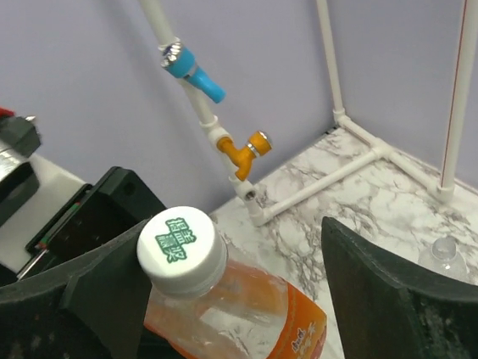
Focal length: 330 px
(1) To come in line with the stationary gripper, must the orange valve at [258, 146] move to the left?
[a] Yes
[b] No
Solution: a
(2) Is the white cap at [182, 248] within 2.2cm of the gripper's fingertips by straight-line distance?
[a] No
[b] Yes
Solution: a
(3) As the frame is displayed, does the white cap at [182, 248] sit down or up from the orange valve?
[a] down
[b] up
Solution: a
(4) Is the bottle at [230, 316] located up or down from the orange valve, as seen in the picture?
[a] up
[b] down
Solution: b
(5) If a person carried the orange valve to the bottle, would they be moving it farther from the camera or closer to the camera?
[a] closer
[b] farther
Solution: a
